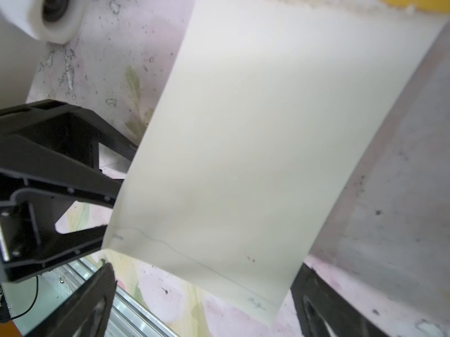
how much left or right till im lined up with the cream sheet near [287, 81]
A rough figure will do. Write numbers in words. forty millimetres right
Tell me the up/down offset of the cream sheet relative to the end effector's line of sight in the wrist image. A rough figure will do. Write numbers in words. eighty-one millimetres up
From the fingertips, how far forward (along the gripper axis) is the cream sheet? A rough figure will do. Write numbers in words. thirty-two millimetres
